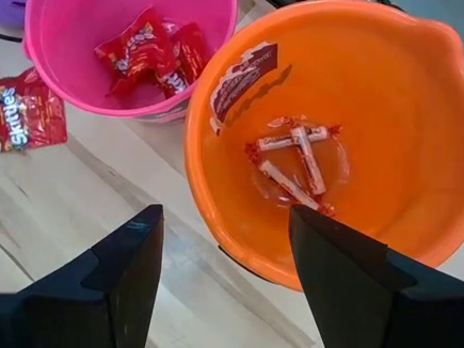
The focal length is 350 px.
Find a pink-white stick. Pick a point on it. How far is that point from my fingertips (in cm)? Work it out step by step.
Where the fingertips would meet: at (236, 224), depth ~ 10.9 cm
Pink-white stick: at (300, 135), depth ~ 30.0 cm
Forward = object depth - fingertip depth = 30.0 - 10.9 = 19.1 cm
Right of the fingertips ~ 7.3 cm
Down from the fingertips ~ -4.4 cm
Distance = sqrt(forward**2 + right**2 + down**2) = sqrt(19.1**2 + 7.3**2 + (-4.4)**2) = 20.9 cm
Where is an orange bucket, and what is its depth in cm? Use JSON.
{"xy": [349, 64], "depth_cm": 23.5}
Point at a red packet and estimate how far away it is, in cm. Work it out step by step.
Location: (29, 127)
Edge pixels: (24, 71), (32, 148)
Size in the image = sqrt((32 - 24)**2 + (148 - 71)**2) = 77 px
Real size ~ 8.0 cm
Distance = focal length * real size / size in the image = 350 * 8.0 / 77 = 36.4 cm
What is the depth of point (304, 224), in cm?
9.4
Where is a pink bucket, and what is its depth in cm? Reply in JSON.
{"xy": [83, 6], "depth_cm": 28.5}
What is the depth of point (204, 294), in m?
0.320
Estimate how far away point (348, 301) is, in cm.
7.5
